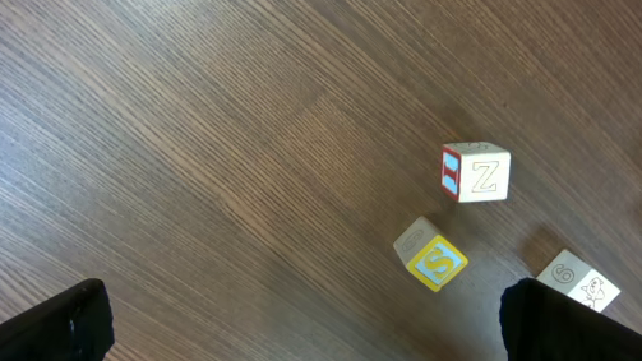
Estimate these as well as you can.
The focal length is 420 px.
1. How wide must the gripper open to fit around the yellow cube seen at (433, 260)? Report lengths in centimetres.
~4.0 cm
